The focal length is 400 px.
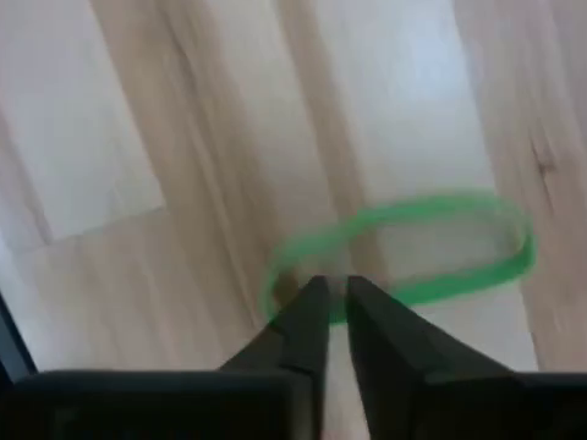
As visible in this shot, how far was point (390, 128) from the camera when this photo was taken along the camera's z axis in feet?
0.35

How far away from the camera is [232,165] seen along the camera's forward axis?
107 millimetres

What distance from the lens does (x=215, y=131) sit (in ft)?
0.35

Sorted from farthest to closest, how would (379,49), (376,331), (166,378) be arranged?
(379,49), (376,331), (166,378)

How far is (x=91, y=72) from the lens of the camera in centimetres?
10.4

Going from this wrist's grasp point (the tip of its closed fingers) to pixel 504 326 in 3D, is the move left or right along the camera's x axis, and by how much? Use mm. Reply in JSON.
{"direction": "right", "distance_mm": 49}

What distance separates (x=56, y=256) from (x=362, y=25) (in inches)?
4.10

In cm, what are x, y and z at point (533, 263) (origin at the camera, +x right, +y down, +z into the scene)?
(6.8, 1.2, 11.1)

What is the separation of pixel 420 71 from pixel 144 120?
0.07 meters

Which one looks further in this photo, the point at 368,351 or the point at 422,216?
the point at 422,216

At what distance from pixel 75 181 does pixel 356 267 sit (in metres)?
0.08

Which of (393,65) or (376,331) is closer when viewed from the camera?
(376,331)

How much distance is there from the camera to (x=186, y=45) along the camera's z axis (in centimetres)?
10.2

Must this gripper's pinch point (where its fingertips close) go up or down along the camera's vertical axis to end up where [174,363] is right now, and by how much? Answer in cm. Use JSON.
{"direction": "down", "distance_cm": 2.3}

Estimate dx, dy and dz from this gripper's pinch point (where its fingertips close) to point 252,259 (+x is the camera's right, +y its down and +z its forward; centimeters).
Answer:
(-2.4, -0.8, 0.3)

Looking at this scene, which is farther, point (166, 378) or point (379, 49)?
point (379, 49)

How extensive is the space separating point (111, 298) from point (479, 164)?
11.0cm

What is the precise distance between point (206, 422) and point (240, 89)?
0.09 m

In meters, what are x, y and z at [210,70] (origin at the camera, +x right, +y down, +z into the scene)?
(-0.021, -0.039, 0.103)

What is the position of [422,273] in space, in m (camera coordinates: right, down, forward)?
(0.037, 0.015, 0.112)

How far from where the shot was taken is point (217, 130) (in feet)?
0.35

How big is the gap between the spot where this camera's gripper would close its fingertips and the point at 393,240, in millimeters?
20

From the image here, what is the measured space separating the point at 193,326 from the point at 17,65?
8.4 centimetres

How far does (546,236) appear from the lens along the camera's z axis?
11.0 centimetres

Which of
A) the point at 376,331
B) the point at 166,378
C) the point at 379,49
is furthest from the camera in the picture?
the point at 379,49

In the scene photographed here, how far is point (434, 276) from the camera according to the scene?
11.2 cm

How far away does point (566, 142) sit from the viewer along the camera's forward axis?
0.345 ft
